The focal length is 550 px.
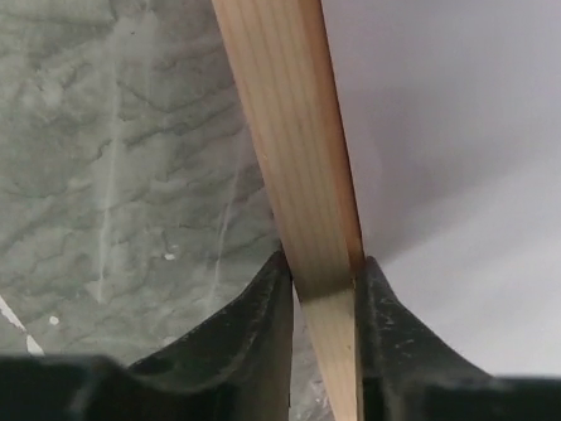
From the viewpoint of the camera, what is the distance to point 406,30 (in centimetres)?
11.6

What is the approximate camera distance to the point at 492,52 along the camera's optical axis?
4.84 inches

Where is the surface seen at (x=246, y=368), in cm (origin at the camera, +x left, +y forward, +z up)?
(0.4, 7.5, -2.1)

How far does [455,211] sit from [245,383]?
10.2 cm

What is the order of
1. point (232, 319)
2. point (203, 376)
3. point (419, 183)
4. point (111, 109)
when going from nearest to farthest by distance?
point (203, 376)
point (232, 319)
point (111, 109)
point (419, 183)

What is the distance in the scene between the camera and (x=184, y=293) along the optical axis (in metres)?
0.156

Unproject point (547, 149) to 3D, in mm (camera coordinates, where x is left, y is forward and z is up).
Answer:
(-75, 144, 17)

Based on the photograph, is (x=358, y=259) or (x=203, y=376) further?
(x=358, y=259)

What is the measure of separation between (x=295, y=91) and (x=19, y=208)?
0.232 feet

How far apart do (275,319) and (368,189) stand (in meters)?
0.056

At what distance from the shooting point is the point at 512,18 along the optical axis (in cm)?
11.9

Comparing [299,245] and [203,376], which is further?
[299,245]

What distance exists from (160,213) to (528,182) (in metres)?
0.102

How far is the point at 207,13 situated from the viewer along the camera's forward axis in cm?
11.2

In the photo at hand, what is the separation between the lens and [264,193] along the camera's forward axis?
14.0 cm

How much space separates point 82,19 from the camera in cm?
10.9

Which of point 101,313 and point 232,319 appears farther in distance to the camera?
point 101,313

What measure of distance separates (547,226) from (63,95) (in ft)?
0.454

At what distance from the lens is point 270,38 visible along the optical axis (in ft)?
0.329

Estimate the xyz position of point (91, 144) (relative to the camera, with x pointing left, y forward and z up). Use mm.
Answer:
(41, 125, 15)

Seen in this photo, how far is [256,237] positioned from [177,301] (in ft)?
0.100

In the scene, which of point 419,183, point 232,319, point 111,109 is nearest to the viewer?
point 232,319

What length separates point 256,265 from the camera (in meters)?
0.154
